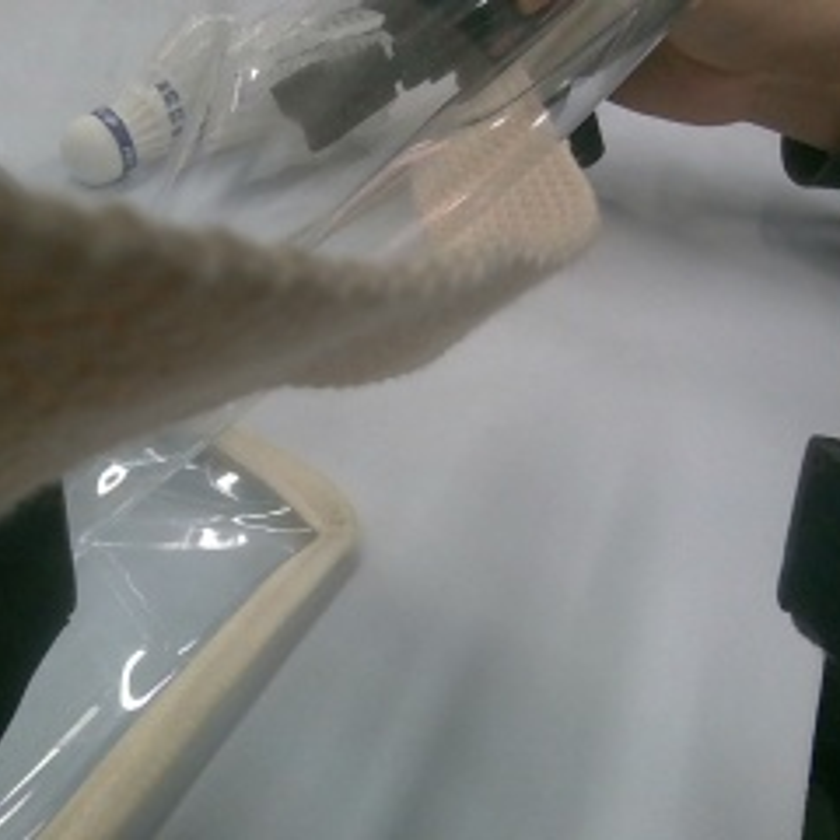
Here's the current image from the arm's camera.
1. how long is the thing, the shuttlecock at 120,134
Use centimeters. A rough figure will do. Just the number.
5
